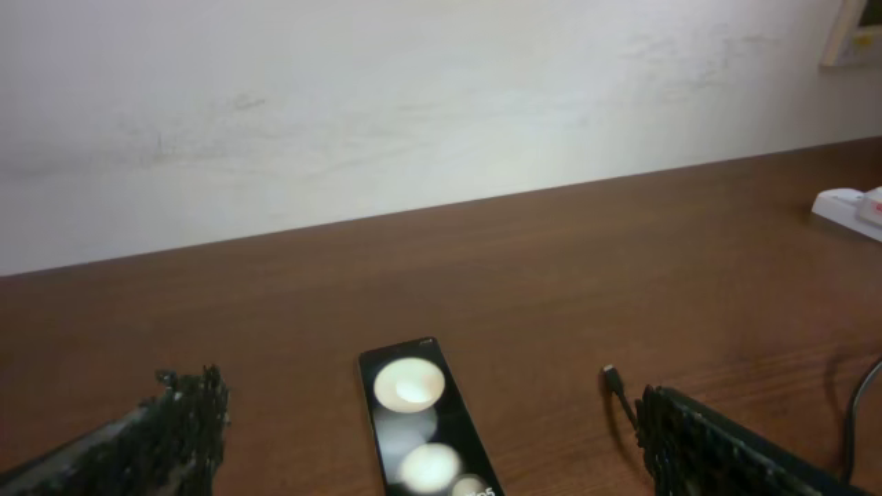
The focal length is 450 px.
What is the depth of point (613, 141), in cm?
69.2
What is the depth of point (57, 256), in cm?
55.7
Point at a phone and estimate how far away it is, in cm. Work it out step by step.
Location: (430, 448)
Edges: (373, 436), (469, 415)
Apparent size = √((469 − 373)² + (436 − 415)²) = 98 px
Actual size ≈ 7.2 cm
Depth = focal length × actual size ÷ apparent size = 450 × 7.2 ÷ 98 = 33.1 cm
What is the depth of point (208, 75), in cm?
50.9
